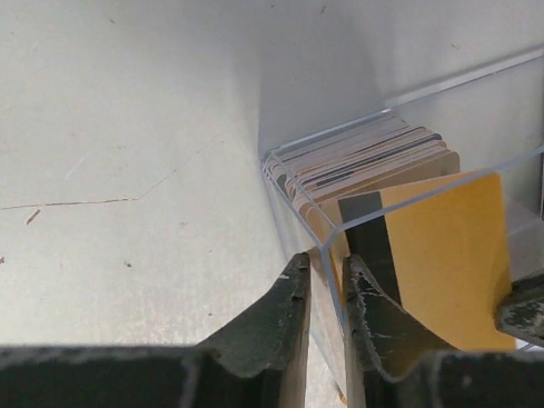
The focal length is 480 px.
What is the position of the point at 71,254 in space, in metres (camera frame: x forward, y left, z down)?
(0.175, 0.068, 0.017)

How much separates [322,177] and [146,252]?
7.3 cm

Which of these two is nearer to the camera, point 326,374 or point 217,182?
point 217,182

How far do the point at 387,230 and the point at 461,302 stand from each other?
0.125 ft

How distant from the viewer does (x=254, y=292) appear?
0.680ft

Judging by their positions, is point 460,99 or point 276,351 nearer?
point 276,351

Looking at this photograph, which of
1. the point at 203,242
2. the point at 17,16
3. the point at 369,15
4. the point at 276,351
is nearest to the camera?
the point at 276,351

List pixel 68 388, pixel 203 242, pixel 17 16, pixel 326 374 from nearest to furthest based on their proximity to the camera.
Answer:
pixel 68 388, pixel 17 16, pixel 203 242, pixel 326 374

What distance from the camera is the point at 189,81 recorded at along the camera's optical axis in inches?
6.28

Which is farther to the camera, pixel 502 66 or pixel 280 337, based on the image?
pixel 502 66

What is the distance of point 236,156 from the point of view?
0.176 meters

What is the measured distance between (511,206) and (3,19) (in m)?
0.222

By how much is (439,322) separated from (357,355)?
0.092 metres

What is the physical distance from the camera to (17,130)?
15.2 centimetres

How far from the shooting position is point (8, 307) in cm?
17.7

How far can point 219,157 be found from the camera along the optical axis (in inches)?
6.86

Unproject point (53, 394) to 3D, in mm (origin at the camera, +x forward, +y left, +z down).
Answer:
(34, 15, 13)

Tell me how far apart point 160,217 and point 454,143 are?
126mm

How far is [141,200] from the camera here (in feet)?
0.569

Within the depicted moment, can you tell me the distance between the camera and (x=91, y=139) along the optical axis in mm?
159

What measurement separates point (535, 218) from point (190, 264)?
0.182 m

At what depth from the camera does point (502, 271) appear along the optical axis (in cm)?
15.2

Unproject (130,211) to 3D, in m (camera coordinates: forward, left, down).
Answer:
(0.174, 0.048, 0.003)
